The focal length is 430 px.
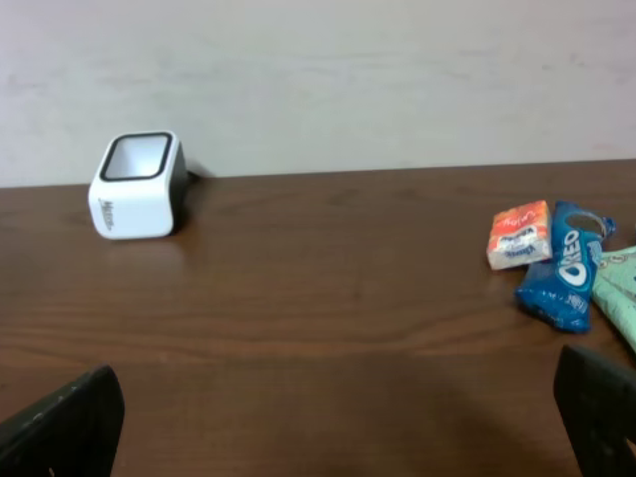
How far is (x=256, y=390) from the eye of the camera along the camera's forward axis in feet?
0.992

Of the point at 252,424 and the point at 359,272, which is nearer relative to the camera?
the point at 252,424

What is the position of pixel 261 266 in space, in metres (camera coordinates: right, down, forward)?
(-0.056, 0.028, 0.430)

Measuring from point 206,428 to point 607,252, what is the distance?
364 mm

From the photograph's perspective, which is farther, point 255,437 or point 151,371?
point 151,371

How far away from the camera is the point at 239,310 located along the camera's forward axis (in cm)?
37.4

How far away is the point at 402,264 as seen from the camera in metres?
0.420

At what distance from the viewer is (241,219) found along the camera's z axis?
51.7cm

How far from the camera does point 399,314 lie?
35.9 centimetres

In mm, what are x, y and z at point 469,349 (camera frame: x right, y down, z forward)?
(114, 83, 321)

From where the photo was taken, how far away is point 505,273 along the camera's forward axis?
0.396 metres

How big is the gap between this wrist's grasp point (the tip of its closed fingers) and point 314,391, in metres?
0.215

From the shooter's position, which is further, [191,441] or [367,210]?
[367,210]

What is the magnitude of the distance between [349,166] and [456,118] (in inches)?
6.26

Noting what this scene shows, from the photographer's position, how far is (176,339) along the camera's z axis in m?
0.349

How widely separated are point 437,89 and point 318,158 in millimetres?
183

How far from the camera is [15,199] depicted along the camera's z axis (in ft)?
1.972

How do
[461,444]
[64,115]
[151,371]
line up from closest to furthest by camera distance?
1. [461,444]
2. [151,371]
3. [64,115]

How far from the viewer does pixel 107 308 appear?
0.389m

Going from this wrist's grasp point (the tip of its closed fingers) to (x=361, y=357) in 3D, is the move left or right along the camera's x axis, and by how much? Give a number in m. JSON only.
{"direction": "right", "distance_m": 0.031}

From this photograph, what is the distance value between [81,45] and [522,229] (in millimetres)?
555

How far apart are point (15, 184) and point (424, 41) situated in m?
0.612

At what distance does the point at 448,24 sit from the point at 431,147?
156mm

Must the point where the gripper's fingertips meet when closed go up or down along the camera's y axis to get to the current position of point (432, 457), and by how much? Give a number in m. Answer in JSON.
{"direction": "down", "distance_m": 0.095}

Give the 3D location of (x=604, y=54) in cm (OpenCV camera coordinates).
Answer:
(36.3, -23.2, 53.0)

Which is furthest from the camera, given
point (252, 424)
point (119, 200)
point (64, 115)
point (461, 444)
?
point (64, 115)

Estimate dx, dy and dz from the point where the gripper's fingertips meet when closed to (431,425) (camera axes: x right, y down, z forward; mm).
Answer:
(70, 84, 175)
